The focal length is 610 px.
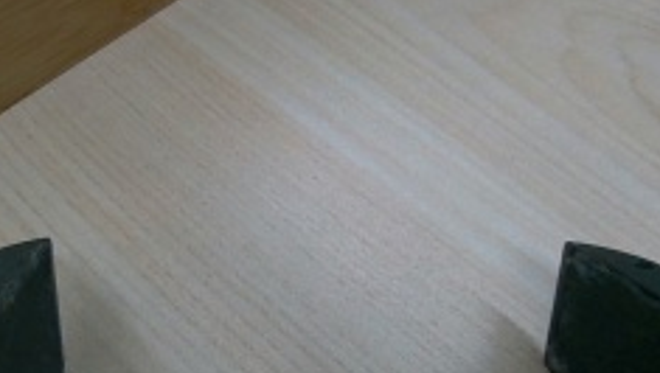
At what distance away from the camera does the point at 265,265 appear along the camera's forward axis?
109 mm

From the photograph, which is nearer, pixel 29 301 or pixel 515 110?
pixel 29 301

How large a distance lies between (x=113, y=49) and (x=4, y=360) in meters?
0.09

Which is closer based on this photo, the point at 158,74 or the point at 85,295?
the point at 85,295

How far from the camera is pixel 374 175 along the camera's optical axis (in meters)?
0.12

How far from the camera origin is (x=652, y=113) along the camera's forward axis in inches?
5.44

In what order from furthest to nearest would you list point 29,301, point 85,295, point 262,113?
1. point 262,113
2. point 85,295
3. point 29,301

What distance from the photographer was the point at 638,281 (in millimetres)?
78

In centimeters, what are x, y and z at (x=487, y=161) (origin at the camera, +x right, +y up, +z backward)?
(3.1, 0.5, -12.7)

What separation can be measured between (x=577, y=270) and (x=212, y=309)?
5.7cm

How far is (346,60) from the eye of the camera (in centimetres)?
13.8

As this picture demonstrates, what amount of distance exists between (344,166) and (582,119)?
0.171 feet

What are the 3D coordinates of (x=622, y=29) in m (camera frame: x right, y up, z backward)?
(0.066, 0.036, -0.152)

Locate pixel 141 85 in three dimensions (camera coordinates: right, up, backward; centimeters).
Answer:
(-4.0, 2.2, -12.8)

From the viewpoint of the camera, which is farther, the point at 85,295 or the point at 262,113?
the point at 262,113

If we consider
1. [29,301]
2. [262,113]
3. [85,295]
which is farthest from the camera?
[262,113]

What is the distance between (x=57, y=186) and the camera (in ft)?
0.37

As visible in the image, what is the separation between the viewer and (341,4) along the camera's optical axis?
0.15 meters

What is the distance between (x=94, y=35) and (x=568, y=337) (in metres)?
0.11

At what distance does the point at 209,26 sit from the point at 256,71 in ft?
0.06

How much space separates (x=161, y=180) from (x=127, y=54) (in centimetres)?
3.5

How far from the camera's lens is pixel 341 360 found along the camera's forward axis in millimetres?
101

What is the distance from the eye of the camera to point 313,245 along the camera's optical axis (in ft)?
0.37
